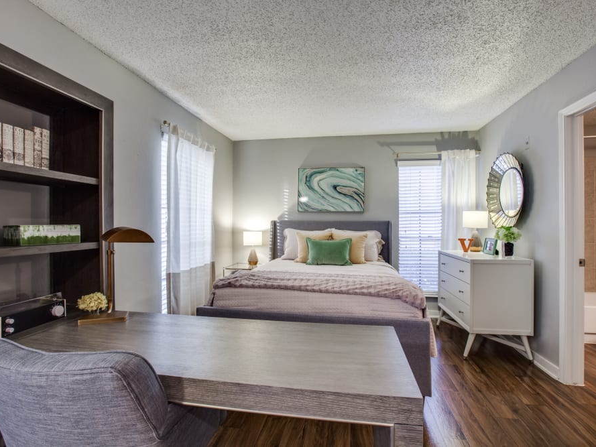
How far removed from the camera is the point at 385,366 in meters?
1.07

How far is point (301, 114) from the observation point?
11.9ft

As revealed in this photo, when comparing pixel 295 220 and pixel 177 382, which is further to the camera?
pixel 295 220

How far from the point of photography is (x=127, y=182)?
2.52 meters

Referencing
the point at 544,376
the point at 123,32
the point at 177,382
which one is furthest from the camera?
the point at 544,376

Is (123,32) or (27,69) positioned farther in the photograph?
(123,32)

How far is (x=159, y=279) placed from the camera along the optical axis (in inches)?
117

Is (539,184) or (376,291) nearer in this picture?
(376,291)

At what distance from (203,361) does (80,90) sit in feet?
5.27

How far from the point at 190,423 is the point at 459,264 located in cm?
288

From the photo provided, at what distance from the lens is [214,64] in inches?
96.3

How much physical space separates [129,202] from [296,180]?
2.56 m

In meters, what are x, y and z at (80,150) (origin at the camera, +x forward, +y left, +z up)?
(1.87, 1.32, 0.44)

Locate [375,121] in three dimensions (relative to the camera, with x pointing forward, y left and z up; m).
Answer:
(3.86, -0.96, 1.27)

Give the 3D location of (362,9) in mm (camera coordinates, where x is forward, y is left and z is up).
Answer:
(1797, -371, 1237)

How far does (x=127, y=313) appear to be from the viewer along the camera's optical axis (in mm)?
1695

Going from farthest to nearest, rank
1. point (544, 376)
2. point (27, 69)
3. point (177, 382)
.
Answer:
point (544, 376)
point (27, 69)
point (177, 382)

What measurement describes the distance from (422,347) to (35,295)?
2.44m

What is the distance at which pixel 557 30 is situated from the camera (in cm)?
199

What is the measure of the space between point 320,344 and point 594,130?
457cm

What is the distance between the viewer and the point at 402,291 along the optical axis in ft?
7.40

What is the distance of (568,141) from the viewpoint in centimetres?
243

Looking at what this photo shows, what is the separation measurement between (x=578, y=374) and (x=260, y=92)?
11.6ft
